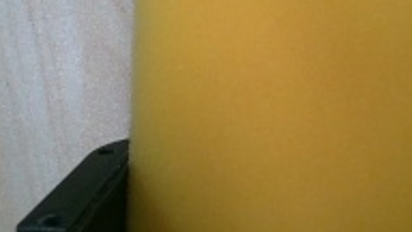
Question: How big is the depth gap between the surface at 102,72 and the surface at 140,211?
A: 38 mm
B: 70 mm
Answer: A

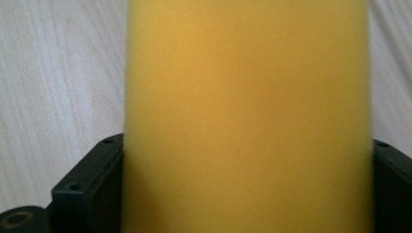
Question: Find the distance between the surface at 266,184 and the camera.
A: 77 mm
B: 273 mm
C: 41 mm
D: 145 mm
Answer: A

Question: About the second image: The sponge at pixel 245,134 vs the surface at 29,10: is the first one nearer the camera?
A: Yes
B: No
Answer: A

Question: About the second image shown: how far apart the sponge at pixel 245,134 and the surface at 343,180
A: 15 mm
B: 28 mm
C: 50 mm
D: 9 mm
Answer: B

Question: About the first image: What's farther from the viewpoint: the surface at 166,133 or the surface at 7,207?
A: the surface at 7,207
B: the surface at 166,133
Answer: A

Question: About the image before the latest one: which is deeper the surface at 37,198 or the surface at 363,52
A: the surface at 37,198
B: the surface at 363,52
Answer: A

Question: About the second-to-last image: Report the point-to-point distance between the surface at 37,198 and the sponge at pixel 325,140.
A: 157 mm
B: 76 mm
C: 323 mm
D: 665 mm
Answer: B

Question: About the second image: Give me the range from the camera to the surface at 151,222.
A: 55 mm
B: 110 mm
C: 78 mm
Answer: C

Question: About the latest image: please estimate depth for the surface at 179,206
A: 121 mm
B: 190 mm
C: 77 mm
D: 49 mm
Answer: C

